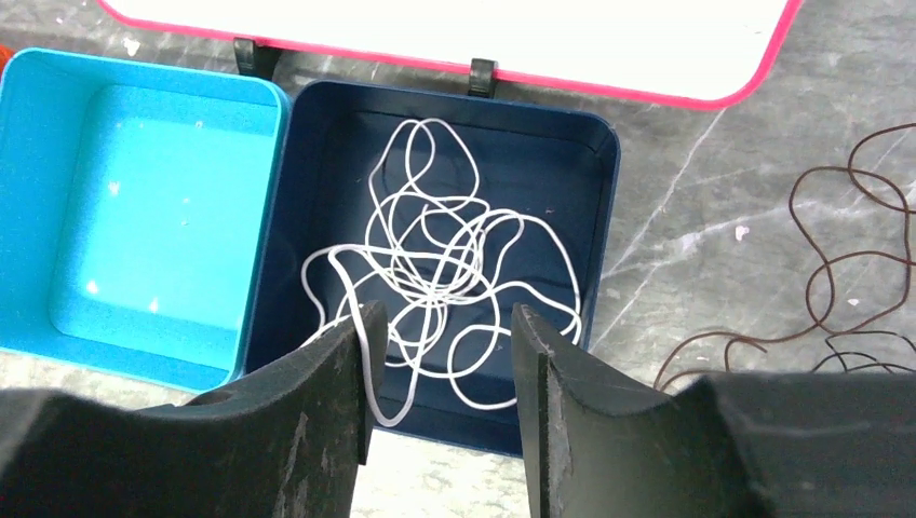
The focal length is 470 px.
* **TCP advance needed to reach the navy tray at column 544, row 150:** 16 centimetres
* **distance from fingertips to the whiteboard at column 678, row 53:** 19 centimetres
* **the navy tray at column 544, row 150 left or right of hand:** Right
